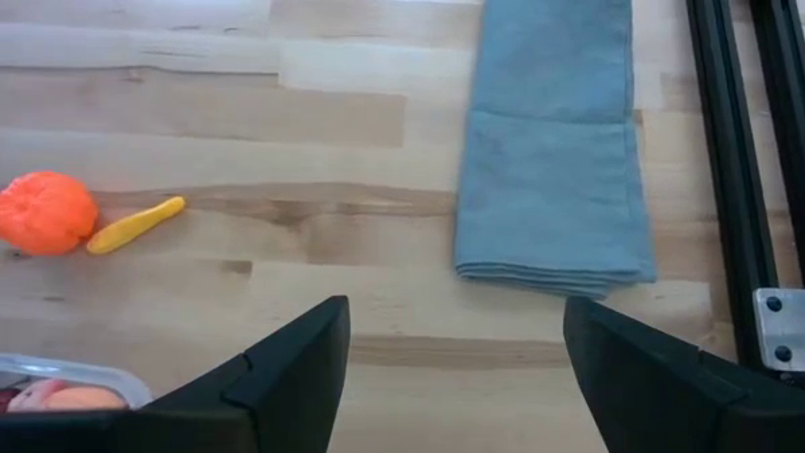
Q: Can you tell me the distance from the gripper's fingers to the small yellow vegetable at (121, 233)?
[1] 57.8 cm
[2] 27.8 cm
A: 2
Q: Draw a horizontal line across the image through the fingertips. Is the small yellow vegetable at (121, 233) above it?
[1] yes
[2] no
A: 1
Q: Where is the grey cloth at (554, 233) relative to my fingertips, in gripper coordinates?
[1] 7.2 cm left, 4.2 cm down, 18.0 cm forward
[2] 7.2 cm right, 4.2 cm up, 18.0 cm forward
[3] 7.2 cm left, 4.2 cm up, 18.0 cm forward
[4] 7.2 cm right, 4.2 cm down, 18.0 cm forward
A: 4
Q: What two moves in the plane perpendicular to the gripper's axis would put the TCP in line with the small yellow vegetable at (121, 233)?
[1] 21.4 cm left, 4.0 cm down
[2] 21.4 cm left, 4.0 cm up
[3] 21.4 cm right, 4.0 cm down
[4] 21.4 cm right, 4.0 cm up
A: 1
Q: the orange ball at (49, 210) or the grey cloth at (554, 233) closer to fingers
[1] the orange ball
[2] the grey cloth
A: 2
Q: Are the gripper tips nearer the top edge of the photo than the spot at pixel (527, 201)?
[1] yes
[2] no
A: 2
